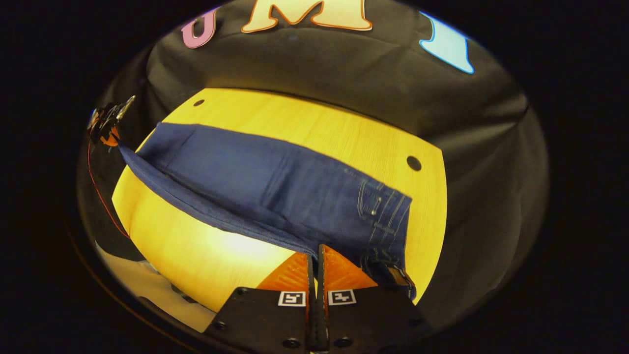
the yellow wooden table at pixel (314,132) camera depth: 42 centimetres.
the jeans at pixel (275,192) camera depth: 32 centimetres.
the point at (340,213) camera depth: 31 centimetres.
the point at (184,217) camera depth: 26 centimetres.
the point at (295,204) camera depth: 31 centimetres.
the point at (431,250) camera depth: 28 centimetres.
